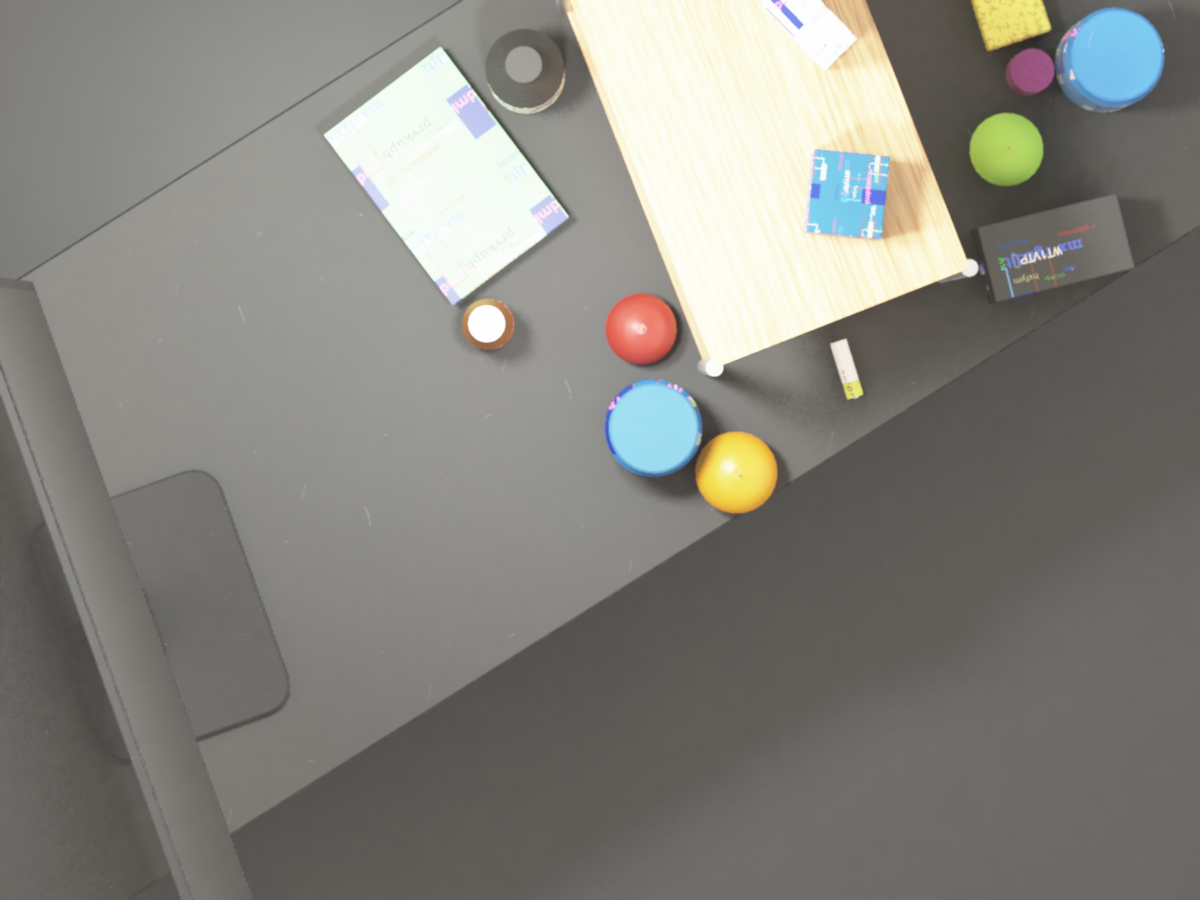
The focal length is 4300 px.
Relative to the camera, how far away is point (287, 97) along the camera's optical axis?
14.293 ft

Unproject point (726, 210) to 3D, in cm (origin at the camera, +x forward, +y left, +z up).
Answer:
(340.3, -10.0, 18.9)

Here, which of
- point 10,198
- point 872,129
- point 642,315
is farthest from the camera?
point 10,198

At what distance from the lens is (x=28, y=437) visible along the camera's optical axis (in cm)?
322.1

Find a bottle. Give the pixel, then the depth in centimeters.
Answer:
(525, 71), 353.3 centimeters

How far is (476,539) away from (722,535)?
0.713m

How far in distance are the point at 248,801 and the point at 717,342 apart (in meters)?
0.625

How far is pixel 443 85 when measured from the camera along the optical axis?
3.650 metres

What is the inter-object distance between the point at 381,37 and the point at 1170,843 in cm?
114.5

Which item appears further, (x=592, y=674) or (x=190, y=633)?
(x=592, y=674)

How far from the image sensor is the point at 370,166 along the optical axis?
3652 millimetres

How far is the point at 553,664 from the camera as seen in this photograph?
436.9 cm

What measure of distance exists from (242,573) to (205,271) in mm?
261

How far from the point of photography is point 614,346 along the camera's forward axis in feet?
11.966

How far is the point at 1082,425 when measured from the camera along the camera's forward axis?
4364 millimetres

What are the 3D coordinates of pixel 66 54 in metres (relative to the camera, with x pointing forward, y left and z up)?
(4.355, 0.540, 0.400)

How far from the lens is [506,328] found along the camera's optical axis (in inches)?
141.83

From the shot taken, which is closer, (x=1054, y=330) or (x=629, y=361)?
(x=629, y=361)
